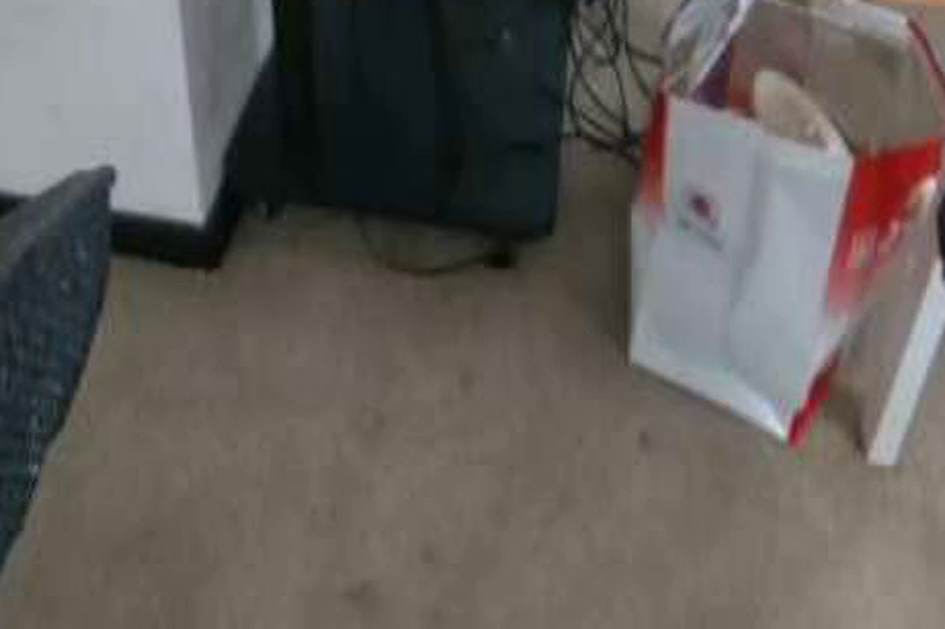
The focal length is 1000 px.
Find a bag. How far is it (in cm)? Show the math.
Pixel: (800, 130)
Endpoints: (641, 171), (900, 242)
Size in the image = sqrt((900 - 641)**2 + (242 - 171)**2) = 269 px
True size ~ 27.3 cm
Distance from the camera = focal length * true size / size in the image = 1000 * 27.3 / 269 = 101.5 cm
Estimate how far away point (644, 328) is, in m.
1.189
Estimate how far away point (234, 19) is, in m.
1.307
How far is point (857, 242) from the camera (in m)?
1.028
